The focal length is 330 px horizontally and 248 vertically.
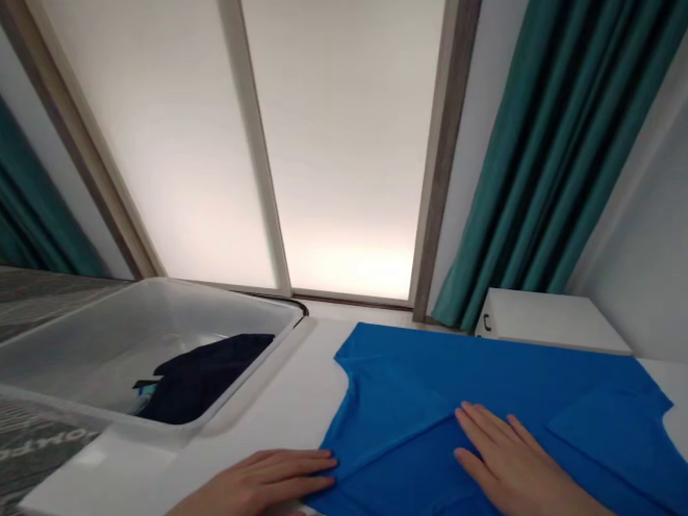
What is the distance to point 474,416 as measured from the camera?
35.8cm

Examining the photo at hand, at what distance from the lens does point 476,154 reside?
1147 millimetres

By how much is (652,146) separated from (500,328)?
0.969 meters

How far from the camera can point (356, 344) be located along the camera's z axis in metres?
0.560

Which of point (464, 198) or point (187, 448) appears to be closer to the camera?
point (187, 448)

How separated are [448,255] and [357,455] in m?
1.215

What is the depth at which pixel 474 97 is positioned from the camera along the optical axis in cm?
109.3

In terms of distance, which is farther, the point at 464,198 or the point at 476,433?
the point at 464,198

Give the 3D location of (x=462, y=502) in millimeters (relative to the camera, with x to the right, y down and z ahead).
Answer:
(117, 324, 283)

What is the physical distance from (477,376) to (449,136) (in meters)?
1.148

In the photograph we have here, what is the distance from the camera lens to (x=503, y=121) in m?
1.032

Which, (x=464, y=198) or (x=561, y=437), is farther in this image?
(x=464, y=198)

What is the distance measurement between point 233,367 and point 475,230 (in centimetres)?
106.0

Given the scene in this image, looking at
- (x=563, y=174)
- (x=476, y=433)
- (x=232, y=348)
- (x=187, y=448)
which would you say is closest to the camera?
(x=476, y=433)

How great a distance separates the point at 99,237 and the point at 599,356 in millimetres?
2528

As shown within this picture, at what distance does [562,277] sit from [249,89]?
1.618 metres

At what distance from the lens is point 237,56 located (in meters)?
1.401

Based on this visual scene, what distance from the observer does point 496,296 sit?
126.4 centimetres

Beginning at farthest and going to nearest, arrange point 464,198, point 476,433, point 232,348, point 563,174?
1. point 464,198
2. point 563,174
3. point 232,348
4. point 476,433

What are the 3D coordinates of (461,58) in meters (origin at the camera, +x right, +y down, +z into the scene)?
(0.382, -0.843, 1.079)

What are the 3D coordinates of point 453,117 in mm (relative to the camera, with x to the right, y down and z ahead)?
(396, -657, 1172)

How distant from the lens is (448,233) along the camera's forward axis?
1.377m

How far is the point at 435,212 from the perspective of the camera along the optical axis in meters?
1.389
